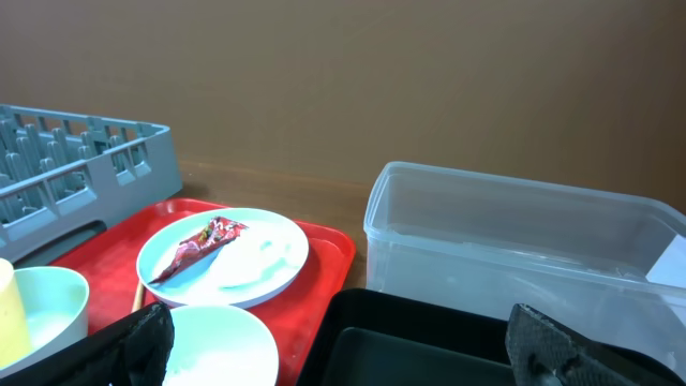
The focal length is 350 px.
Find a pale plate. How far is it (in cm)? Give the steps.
Location: (249, 271)
Endpoints: (138, 257), (306, 257)
Span in the image = 306 − 138 = 168 px
True span ≈ 17.9 cm
Distance from the camera = focal length × true span ÷ span in the image = 350 × 17.9 ÷ 168 = 37.3 cm
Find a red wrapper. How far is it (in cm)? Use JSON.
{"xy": [222, 229], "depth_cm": 43.8}
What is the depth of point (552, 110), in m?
0.527
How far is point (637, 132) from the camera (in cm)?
51.5
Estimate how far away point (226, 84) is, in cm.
61.3
